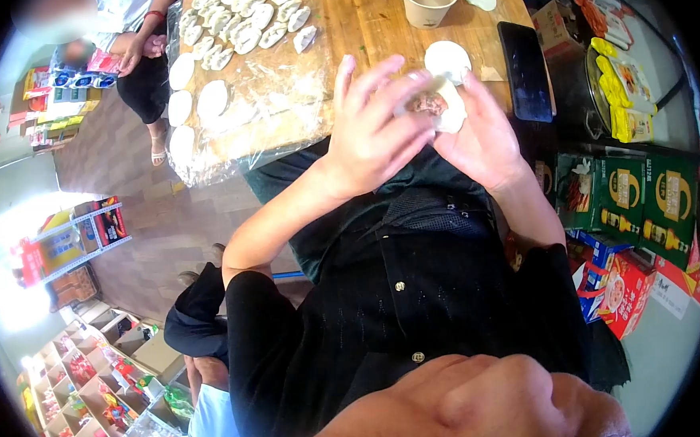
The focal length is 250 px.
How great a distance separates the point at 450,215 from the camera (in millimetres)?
346

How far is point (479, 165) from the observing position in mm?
229

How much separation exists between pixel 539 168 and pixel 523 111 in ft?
2.180

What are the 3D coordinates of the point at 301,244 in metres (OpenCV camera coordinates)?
(-0.101, 0.055, 0.505)

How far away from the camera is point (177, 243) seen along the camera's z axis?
4.179 ft

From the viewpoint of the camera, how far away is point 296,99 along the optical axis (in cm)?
33.2

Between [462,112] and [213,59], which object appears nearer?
[462,112]

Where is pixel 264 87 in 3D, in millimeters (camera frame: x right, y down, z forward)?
(-136, -210, 336)

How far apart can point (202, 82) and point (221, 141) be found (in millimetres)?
135

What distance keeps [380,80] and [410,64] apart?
0.564ft

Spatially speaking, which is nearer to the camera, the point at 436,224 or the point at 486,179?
the point at 486,179

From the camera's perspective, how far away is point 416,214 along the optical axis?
14.12 inches

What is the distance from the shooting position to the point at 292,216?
29.5 cm

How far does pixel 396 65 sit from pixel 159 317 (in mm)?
2723

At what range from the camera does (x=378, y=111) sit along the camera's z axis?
7.34 inches

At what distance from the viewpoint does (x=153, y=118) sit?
2.123ft

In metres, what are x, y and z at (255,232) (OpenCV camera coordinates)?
(-0.129, 0.020, 0.319)

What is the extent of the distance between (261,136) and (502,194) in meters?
0.353

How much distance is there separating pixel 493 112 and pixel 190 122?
486 millimetres

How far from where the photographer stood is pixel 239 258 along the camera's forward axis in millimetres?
328
